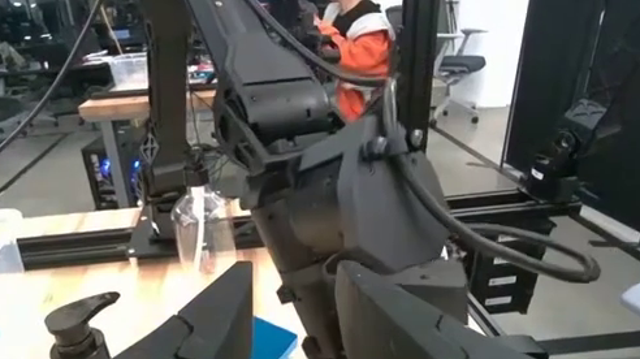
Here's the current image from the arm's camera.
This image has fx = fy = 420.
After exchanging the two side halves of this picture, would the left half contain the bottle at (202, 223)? no
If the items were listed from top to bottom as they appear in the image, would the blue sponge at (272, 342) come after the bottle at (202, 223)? yes
